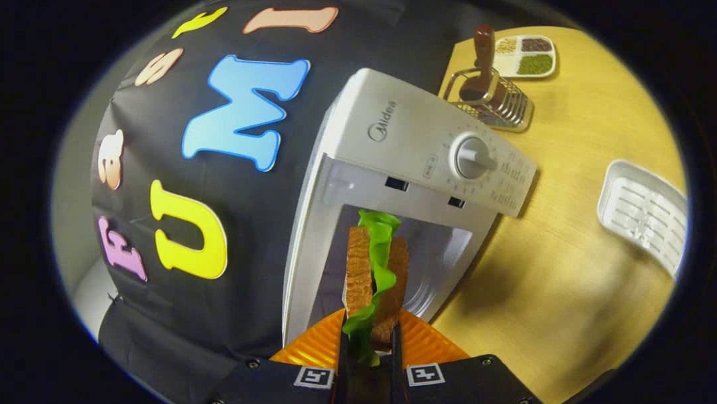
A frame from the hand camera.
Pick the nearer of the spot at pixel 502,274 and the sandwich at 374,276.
The sandwich at 374,276.
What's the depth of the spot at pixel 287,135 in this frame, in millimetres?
~469 millimetres.
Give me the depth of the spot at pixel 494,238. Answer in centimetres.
~25.8 centimetres.
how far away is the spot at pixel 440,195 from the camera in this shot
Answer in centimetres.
~20.3 centimetres.
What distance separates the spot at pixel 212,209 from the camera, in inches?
~18.3 inches.
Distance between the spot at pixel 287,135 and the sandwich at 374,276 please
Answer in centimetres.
~46.3 centimetres.
